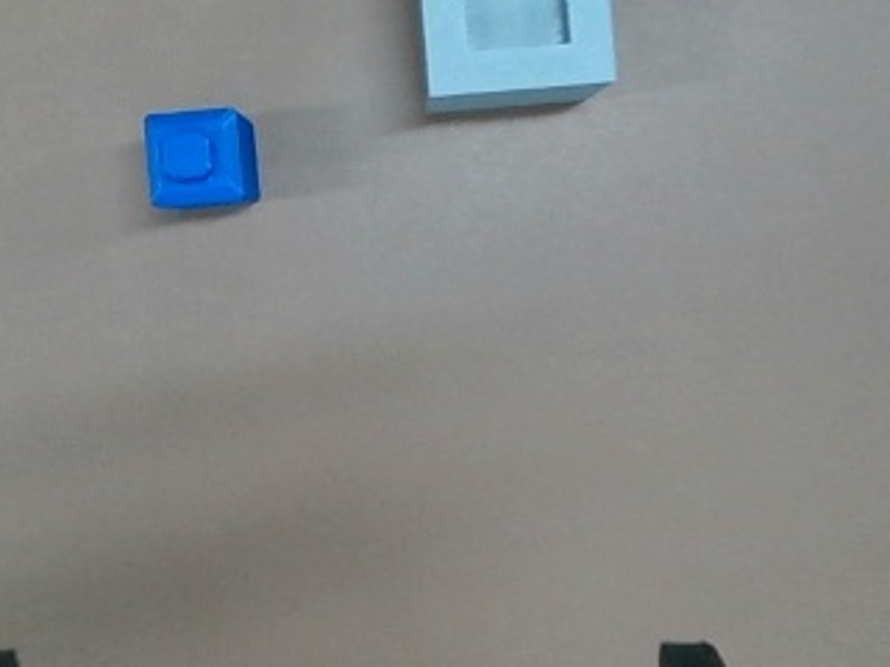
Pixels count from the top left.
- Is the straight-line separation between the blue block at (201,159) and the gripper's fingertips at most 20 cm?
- No
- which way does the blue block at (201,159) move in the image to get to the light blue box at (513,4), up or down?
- Up
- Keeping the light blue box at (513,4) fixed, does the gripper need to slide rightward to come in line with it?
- Yes
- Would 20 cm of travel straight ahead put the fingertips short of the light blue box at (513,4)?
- Yes
